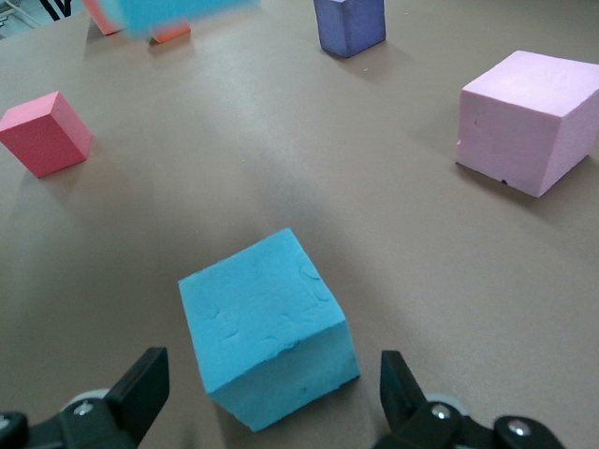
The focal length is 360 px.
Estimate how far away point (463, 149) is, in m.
0.27
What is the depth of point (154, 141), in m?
0.40
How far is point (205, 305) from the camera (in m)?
0.16
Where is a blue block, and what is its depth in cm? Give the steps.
Location: (350, 23)
Edges: (318, 28), (385, 28)
Span in the image = 385 - 318 = 67 px
True span ≈ 8.1 cm
Depth = focal length * true span / span in the image = 360 * 8.1 / 67 = 43.5 cm
